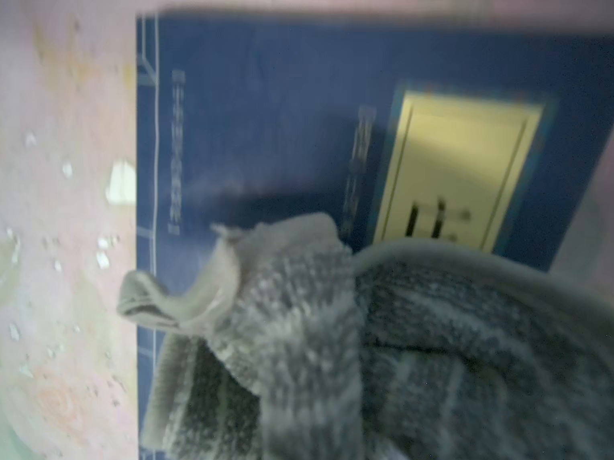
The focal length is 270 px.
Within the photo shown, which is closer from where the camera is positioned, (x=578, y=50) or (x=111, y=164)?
(x=578, y=50)

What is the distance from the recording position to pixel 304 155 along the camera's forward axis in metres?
0.086

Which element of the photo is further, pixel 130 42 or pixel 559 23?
pixel 130 42

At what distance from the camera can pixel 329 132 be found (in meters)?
0.084

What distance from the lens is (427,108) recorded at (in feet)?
0.254

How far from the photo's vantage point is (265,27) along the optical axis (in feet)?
0.276

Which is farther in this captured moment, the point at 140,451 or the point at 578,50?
the point at 140,451

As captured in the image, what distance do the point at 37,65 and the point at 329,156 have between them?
12.8 cm

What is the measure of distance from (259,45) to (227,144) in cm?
3.1

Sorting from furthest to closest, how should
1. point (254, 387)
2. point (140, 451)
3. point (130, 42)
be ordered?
point (140, 451)
point (130, 42)
point (254, 387)

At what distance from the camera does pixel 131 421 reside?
140 mm

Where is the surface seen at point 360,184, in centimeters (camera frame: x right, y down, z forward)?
(1.6, -1.3, 8.3)

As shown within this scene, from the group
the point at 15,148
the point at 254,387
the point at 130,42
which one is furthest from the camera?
the point at 15,148

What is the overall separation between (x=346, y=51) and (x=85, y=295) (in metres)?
0.152

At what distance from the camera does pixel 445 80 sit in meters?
0.075

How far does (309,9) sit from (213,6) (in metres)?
0.033

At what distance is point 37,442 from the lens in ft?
0.549

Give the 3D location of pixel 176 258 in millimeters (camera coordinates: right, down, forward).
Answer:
(-53, 11, 109)

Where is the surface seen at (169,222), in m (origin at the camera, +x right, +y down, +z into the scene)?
(-0.055, -0.003, 0.107)

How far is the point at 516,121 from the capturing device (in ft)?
0.238

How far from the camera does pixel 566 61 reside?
6.9cm

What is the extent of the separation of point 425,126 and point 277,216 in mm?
51

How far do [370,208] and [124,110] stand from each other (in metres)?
0.100
